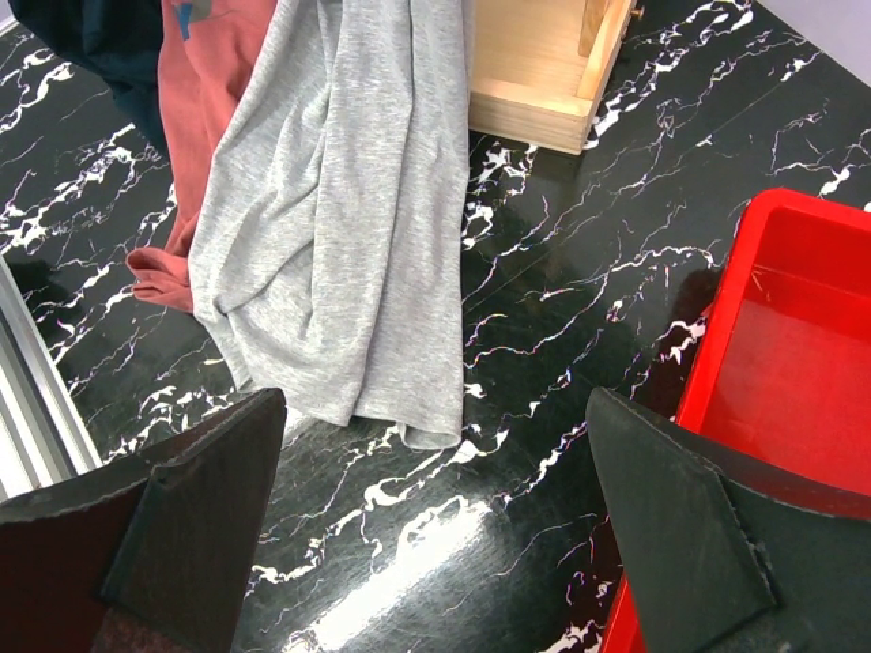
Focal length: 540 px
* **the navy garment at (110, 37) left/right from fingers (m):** left by 0.250
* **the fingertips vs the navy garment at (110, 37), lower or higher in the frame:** lower
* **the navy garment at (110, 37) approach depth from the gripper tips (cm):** 35.4
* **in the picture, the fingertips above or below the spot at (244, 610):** above
